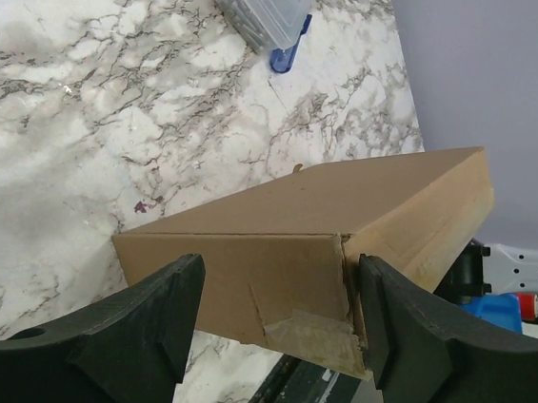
fingertips to the right of the box at (268, 13)?

yes

Does moving the box at (268, 13) to where the cardboard at (280, 243) is mean moving it farther from the camera or closer to the camera?

closer

